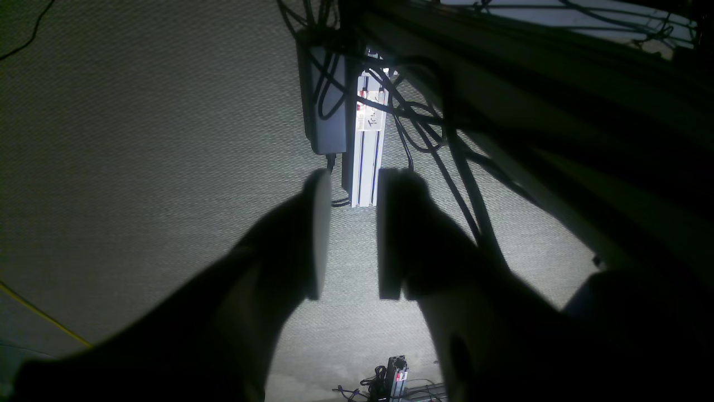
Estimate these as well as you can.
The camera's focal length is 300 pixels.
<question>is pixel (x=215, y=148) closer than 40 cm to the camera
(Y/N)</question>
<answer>N</answer>
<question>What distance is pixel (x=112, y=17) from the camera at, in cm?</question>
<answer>46.7 cm</answer>
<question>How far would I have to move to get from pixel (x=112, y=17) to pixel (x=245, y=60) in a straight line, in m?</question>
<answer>0.202 m</answer>
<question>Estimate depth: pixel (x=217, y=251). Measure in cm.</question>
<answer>77.4 cm</answer>
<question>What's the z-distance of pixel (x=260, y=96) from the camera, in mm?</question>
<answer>564 mm</answer>
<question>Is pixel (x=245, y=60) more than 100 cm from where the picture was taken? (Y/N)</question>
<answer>N</answer>
